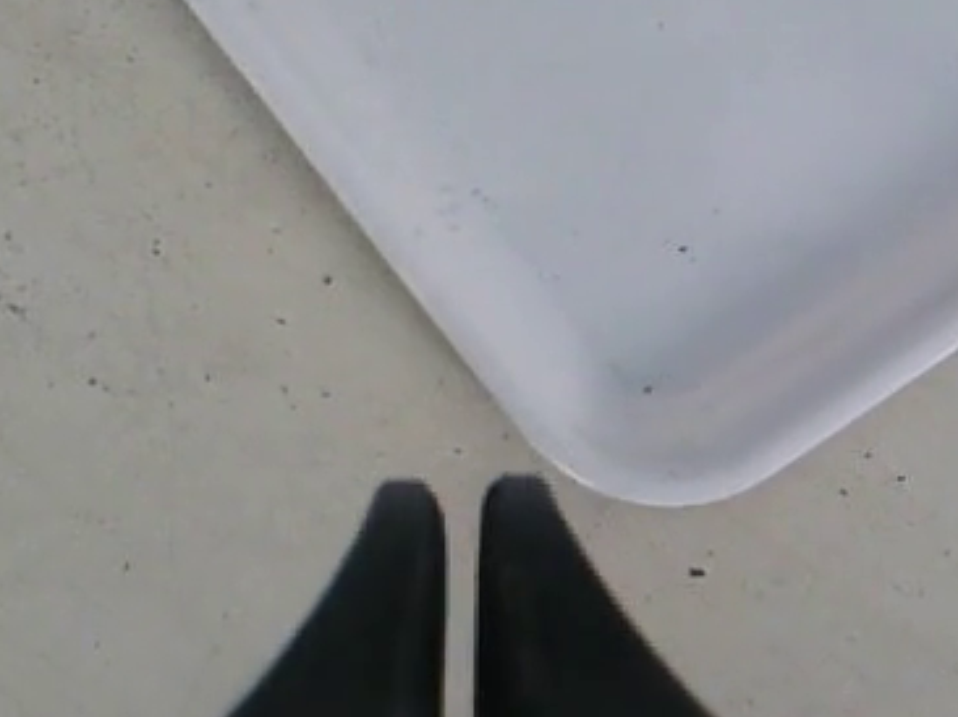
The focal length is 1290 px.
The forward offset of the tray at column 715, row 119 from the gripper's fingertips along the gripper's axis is 12.8 centimeters.
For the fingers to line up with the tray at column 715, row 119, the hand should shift 4.7 centimeters to the right.
